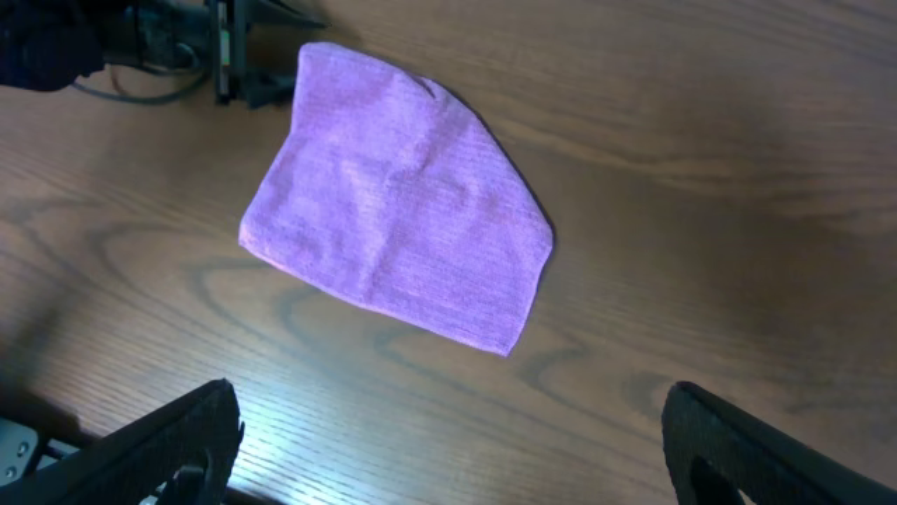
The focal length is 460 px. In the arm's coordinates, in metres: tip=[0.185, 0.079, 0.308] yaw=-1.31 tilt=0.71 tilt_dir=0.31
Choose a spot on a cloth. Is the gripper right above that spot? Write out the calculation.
Cloth: at (394, 215)
Going straight down, the gripper lands at: (459, 392)
Error right in the picture ≈ -0.061 m
Error up in the picture ≈ 0.161 m
Picture right, in the arm's axes = (cos(yaw), sin(yaw)) = (cos(-1.31), sin(-1.31)) = (0.258, -0.966)
Picture up, in the arm's axes = (-sin(yaw), cos(yaw)) = (0.966, 0.258)
Move = error right · picture right + error up · picture up = -0.061 · (0.258, -0.966) + 0.161 · (0.966, 0.258) = (0.140, 0.100) m
New position = tip + move = (0.185, 0.079) + (0.140, 0.100) = (0.325, 0.179) m
Length of the move = √(0.140² + 0.100²) = 0.172 m
Lined up (within 0.02 m)? 0.172 ≥ 0.02, so no
